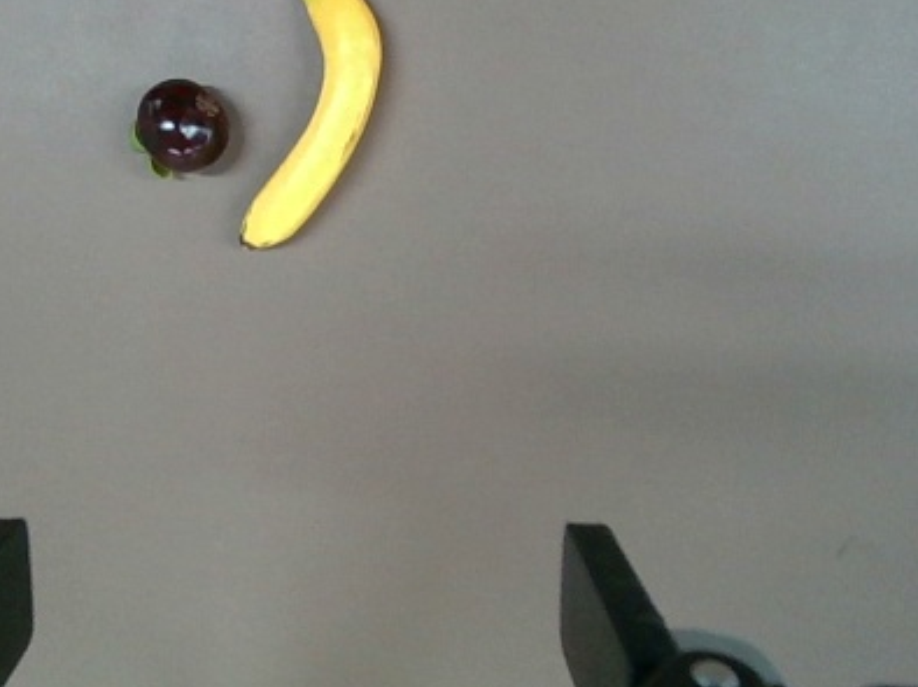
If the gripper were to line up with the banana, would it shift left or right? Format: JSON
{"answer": "left"}
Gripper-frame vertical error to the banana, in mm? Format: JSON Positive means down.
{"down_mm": -46}
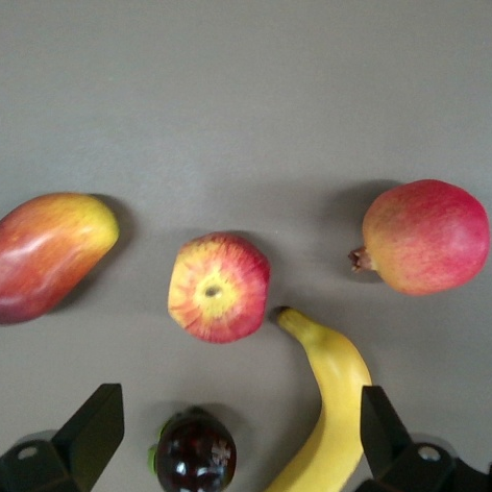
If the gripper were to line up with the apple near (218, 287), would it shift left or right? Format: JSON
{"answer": "left"}
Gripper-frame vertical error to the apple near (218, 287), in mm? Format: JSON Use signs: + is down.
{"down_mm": -35}
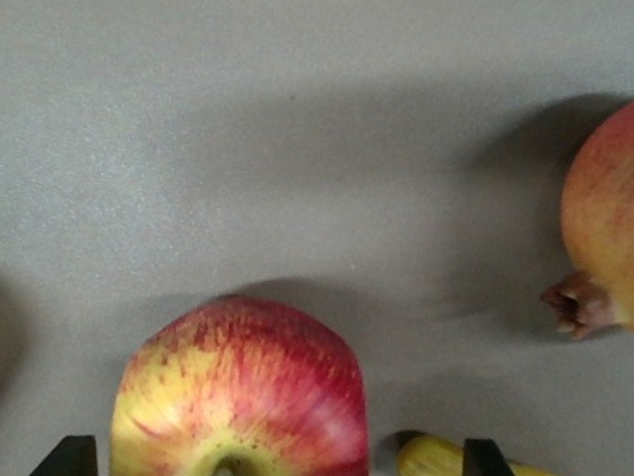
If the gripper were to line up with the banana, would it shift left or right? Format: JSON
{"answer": "right"}
